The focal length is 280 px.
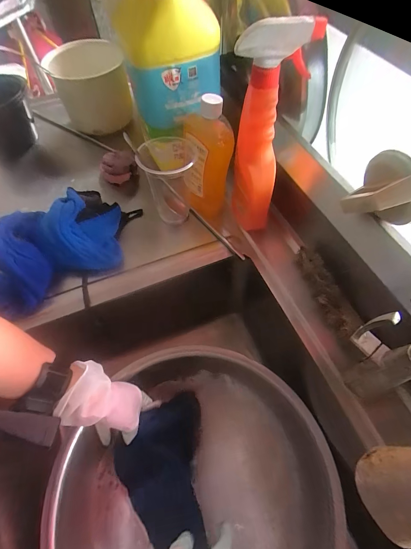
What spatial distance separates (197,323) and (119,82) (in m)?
0.498

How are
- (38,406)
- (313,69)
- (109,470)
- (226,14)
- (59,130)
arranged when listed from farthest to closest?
(59,130)
(226,14)
(109,470)
(313,69)
(38,406)

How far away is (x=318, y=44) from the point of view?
34.8 centimetres

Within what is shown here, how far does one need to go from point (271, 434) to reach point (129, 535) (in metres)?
0.260

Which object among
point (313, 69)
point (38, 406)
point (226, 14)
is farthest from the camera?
point (226, 14)

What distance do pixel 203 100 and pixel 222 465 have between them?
0.563 m

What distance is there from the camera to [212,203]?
48.9 centimetres

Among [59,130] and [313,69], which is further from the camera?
[59,130]

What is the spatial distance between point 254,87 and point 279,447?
522 millimetres

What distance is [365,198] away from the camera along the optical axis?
283 mm

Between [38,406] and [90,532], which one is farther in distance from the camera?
[90,532]

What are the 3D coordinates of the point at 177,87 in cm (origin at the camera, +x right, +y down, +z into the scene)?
(-4.0, -26.8, 40.4)

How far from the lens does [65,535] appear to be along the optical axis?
428 mm

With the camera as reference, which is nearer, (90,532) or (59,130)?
(90,532)

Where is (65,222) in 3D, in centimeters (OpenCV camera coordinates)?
(-20.8, -7.7, 41.8)

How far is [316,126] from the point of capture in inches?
17.77

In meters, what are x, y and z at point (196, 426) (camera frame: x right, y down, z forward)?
(-0.016, 0.262, 0.487)

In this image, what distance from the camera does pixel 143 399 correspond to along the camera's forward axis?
43.5cm

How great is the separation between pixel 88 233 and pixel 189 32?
30.3 cm

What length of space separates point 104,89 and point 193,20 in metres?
0.285

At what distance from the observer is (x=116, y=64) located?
521 mm

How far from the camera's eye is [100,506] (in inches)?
17.40

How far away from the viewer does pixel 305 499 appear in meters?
0.424
